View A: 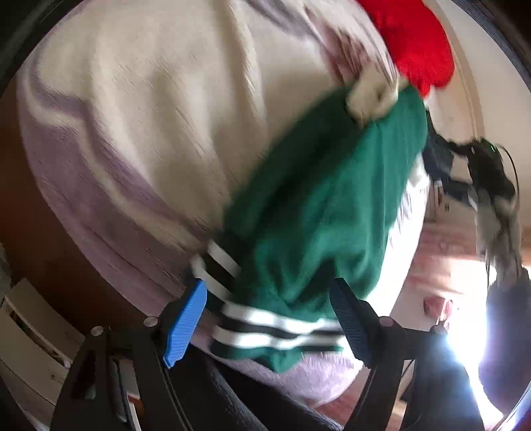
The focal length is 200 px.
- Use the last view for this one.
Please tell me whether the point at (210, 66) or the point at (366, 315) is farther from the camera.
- The point at (210, 66).
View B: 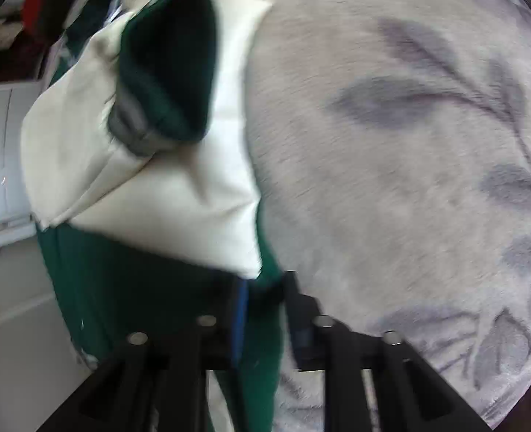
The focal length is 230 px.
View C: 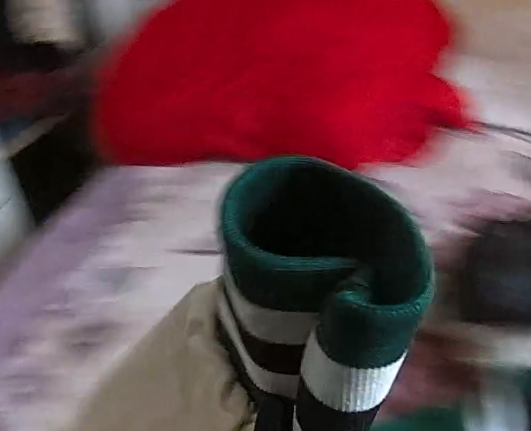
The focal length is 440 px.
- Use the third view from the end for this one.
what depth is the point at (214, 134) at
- 16.6 cm.
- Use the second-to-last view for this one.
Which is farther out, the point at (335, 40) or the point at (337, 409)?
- The point at (335, 40).
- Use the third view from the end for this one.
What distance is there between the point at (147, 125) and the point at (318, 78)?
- 23.9 cm.
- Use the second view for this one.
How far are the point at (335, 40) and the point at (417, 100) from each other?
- 4.3 cm.
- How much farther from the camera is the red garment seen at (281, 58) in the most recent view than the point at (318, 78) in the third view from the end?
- 70.8 cm.
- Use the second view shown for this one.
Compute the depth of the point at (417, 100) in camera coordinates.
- 6.6 cm.
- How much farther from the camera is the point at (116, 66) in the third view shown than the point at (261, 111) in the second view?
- 98.5 cm.
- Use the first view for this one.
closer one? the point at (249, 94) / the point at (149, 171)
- The point at (149, 171).
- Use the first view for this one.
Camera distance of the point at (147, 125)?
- 13.3 cm.
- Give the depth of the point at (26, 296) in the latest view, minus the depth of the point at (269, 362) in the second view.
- 52.3 cm.
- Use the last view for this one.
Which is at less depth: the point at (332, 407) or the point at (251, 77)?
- The point at (332, 407).
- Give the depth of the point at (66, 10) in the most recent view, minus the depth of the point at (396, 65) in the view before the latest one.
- 130.8 cm.
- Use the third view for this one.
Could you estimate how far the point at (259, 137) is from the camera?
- 89.9 cm.
